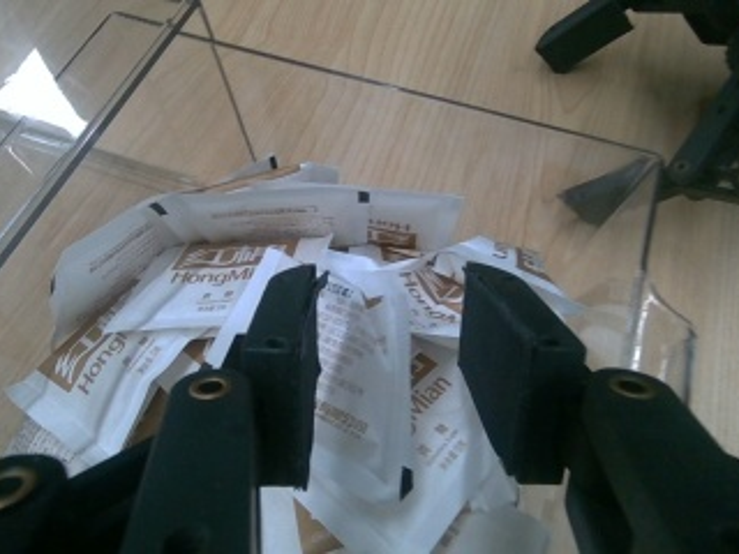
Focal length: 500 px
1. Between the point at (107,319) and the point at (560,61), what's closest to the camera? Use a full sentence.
Depth-wise, of the point at (107,319) and the point at (560,61), the nearer is the point at (107,319).
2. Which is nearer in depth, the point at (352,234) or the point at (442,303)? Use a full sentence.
For the point at (352,234) versus the point at (442,303), closer to the camera is the point at (442,303).
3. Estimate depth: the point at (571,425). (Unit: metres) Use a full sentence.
The point at (571,425) appears at a camera distance of 0.078 meters.
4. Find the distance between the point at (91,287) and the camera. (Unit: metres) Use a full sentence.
Measured from the camera, the point at (91,287) is 0.155 meters away.
